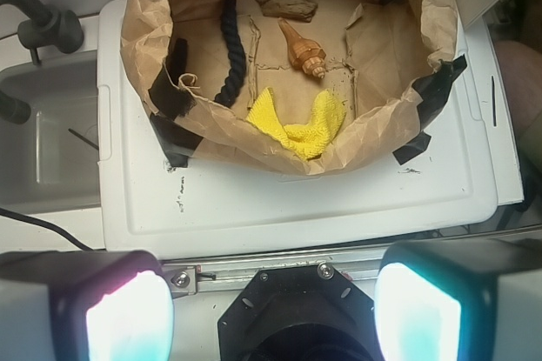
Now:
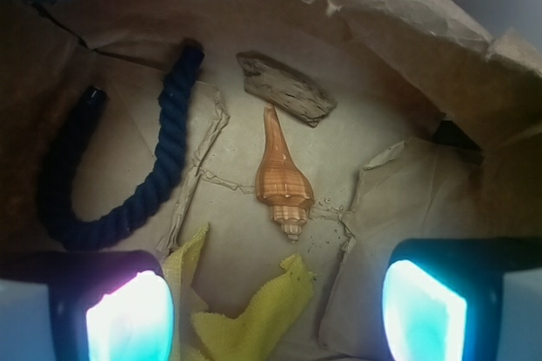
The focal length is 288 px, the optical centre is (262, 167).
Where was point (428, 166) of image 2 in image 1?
[382, 19]
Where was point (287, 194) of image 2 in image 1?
[309, 48]
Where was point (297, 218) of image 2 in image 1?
[319, 61]
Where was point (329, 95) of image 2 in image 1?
[311, 0]
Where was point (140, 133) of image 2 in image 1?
[213, 57]
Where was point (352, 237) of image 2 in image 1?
[355, 70]
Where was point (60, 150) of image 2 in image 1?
[171, 78]
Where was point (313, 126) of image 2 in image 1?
[309, 21]
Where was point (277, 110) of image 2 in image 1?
[285, 19]
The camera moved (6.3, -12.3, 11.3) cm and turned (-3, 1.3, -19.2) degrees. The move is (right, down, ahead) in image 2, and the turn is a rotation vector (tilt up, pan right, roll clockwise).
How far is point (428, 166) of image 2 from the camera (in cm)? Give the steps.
In image 1: (382, 19)
Lens distortion: too large to triangulate
Estimated depth ≈ 17.9 cm
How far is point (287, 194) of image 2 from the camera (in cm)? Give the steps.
In image 1: (309, 48)
Lens distortion: small
With the camera's turn undone = (309, 48) rotated by (3, -1.3, 19.2) degrees = (343, 52)
Parallax in y = 52 − 194 = -142 px
Pixels from centre = 52 − 167 = -115 px
Depth = (focal length × move down − pixels from centre × move ahead) ÷ parallax = (288 × (-12.3) − (-115) × 11.3) ÷ (-142) = (-3542.4 − (-1299.5)) ÷ (-142) = -2242.9 ÷ (-142) = 15.8 cm
